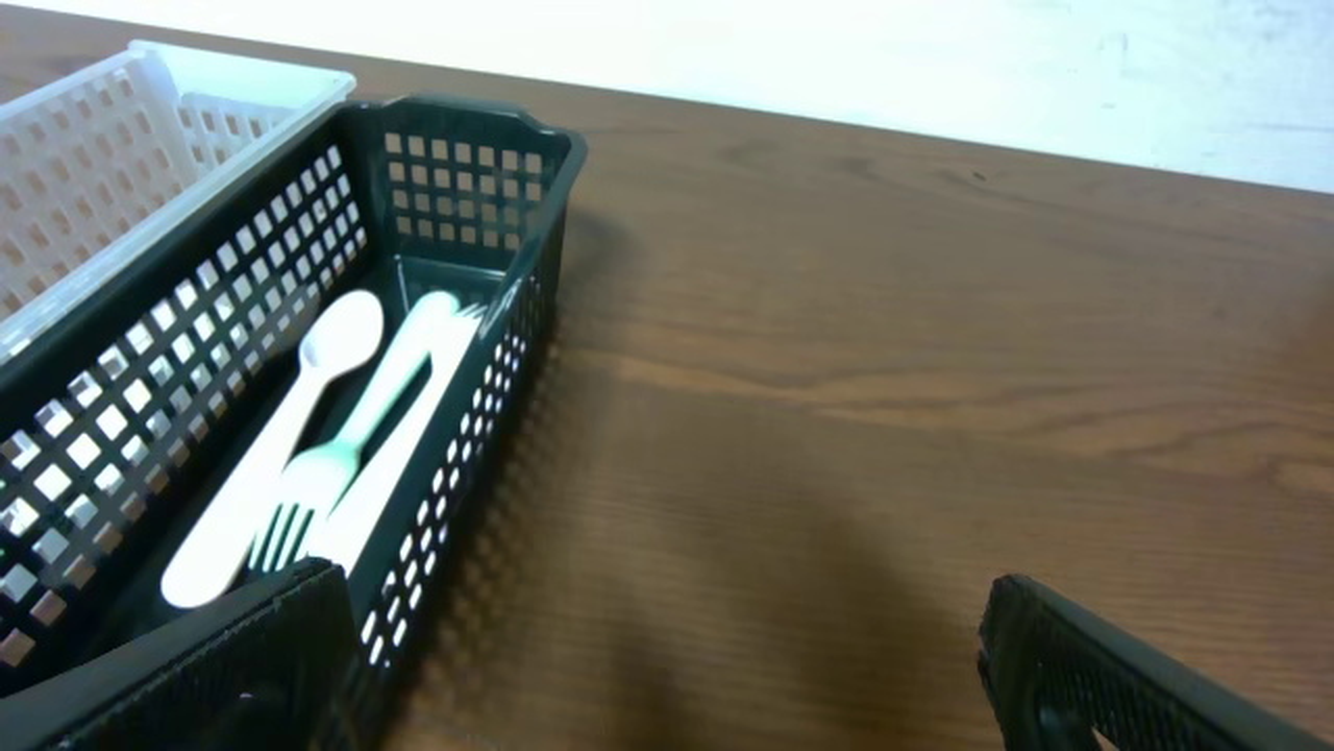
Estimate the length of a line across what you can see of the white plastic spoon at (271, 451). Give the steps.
True size: about 15.7 cm
Opposite edges: (177, 605), (369, 295)
Apparent size = sqrt((369 - 177)^2 + (605 - 295)^2) = 365 px
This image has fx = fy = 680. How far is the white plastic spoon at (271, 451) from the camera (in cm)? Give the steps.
Depth = focal length * true size / apparent size = 680 * 15.7 / 365 = 29.2 cm
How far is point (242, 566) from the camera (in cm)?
23.7
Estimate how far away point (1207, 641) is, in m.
0.26
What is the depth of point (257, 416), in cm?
28.1
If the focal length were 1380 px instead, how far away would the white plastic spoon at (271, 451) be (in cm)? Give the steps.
Depth = focal length * true size / apparent size = 1380 * 15.7 / 365 = 59.4 cm
